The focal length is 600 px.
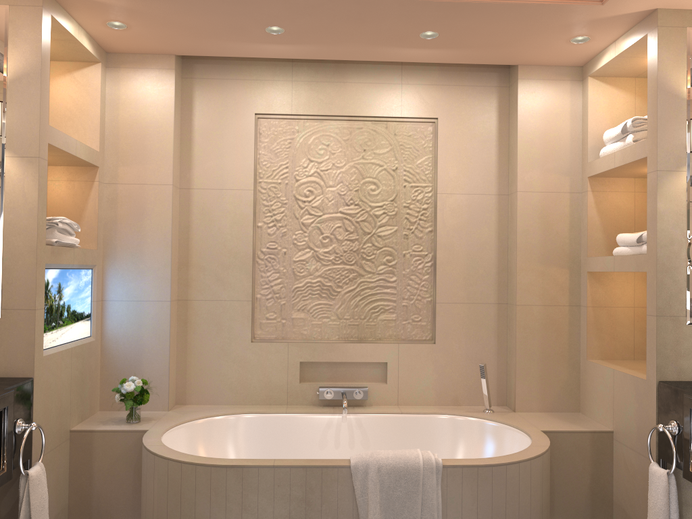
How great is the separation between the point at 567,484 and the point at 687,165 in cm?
162

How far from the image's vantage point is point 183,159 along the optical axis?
11.3 ft

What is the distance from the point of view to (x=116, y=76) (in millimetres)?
3292

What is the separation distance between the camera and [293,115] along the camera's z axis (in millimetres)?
3497

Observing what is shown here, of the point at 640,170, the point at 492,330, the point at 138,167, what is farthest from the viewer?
the point at 492,330

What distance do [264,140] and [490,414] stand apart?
201 centimetres

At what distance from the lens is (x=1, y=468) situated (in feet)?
7.14

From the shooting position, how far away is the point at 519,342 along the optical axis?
337 centimetres

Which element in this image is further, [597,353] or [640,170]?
[597,353]

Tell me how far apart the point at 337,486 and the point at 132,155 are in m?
2.07

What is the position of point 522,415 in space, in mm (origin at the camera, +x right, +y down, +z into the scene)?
(966, 855, 3275)

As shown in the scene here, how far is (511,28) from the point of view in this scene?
2.89 metres

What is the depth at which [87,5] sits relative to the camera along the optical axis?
8.87ft

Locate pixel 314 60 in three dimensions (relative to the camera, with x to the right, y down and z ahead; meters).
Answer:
(-0.18, -1.16, 3.49)

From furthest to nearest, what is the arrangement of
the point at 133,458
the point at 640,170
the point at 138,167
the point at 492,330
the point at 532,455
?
1. the point at 492,330
2. the point at 138,167
3. the point at 640,170
4. the point at 133,458
5. the point at 532,455

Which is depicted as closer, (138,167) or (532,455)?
(532,455)

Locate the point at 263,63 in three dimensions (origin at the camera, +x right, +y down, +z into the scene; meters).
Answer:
(-0.48, -1.14, 3.48)

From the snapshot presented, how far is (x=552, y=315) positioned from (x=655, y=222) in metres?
0.90

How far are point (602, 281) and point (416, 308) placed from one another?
3.41ft

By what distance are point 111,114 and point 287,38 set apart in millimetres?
1068

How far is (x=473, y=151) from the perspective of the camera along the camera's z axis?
11.6 feet

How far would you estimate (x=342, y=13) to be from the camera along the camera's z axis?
9.01 ft

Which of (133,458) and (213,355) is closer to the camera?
(133,458)
